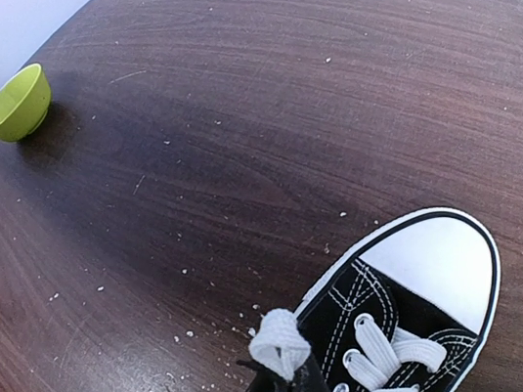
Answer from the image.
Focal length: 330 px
Query: lateral offset of the small bowl @ x=18, y=110 from the gripper fingers, in inches? Leave out the unit. Positive means right.
Result: -12.1
Query: Robot, how far forward along the tool axis is the shoe @ x=384, y=336 from your fingertips, in inches? Leave out the unit.
Result: 1.0
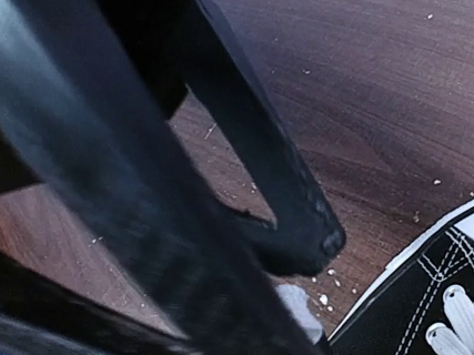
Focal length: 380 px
Query: lateral offset of the sneaker @ x=473, y=314 from the gripper fingers, in inches? Leave out the unit. Count right as positive.
Result: +2.6
Query: Robot, how far forward along the tool axis is the sneaker @ x=473, y=314 from your fingertips, in inches? Leave out the unit.
Result: 0.9
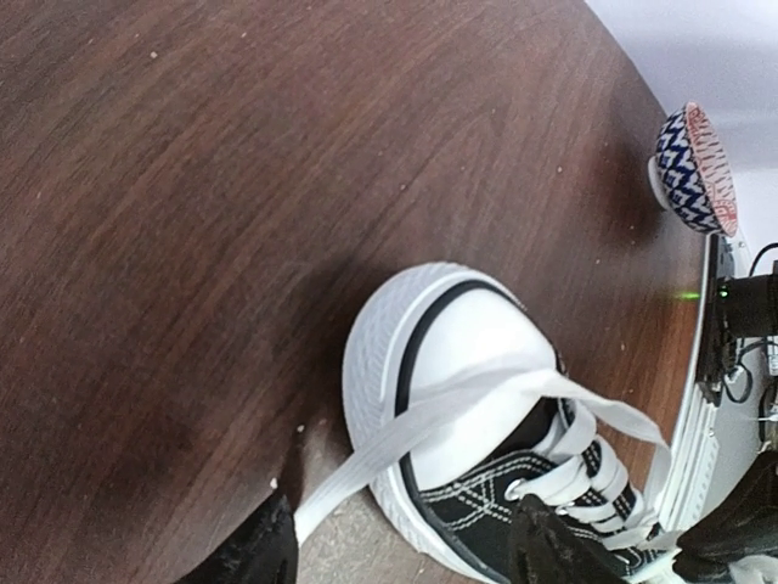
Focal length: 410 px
Query: lateral offset of the small bowl @ x=689, y=175 from the gripper fingers, in inches? Leave out the unit. Count right as positive.
Result: +8.1
Query: Robot, how far forward along the tool axis is the small bowl @ x=689, y=175 from your fingertips, in inches? Leave out the unit.
Result: 7.5
